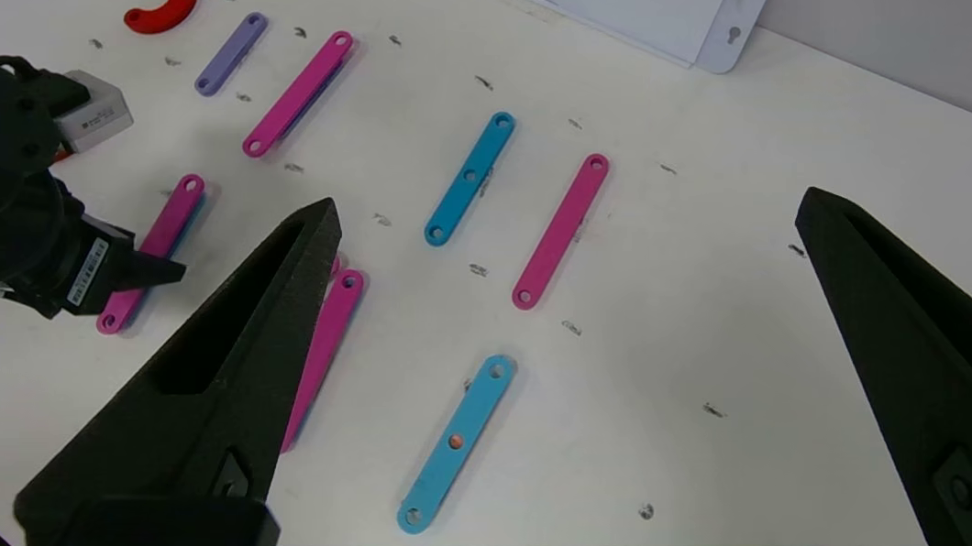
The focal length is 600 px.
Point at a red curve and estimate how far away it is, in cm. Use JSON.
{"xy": [182, 5], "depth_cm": 52.4}
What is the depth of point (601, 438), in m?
0.379
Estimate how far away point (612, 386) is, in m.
0.390
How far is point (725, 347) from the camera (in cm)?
39.3
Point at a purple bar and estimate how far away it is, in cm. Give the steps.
Location: (232, 54)
Edges: (201, 93), (261, 14)
Size in the image = √((261 - 201)² + (93 - 14)²) = 99 px
Actual size ≈ 8.7 cm
Distance from the camera = focal length · actual size / size in the image = 600 · 8.7 / 99 = 52.7 cm
